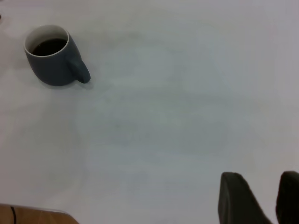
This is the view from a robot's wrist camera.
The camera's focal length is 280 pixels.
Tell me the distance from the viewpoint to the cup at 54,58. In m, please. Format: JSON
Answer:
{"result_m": 0.506}
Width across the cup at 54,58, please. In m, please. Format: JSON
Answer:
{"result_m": 0.092}
